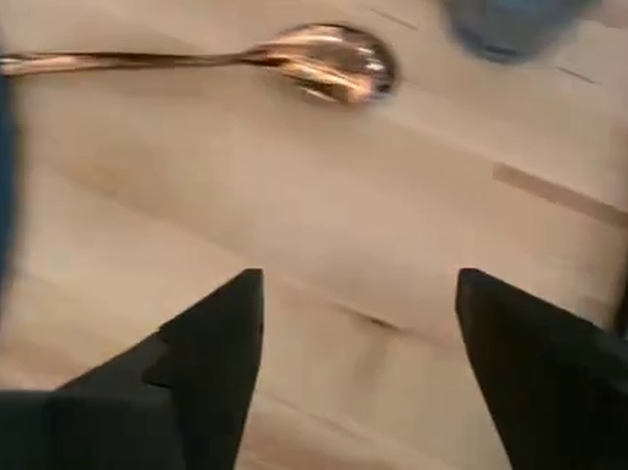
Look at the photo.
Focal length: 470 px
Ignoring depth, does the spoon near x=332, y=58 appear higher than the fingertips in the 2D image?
Yes.
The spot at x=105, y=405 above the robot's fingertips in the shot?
No.
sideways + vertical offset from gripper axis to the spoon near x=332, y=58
It's 0.5cm left and 4.5cm up.
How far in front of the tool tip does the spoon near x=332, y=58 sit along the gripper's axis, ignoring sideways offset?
Looks like 15.0cm.
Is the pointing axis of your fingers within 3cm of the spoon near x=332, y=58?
No
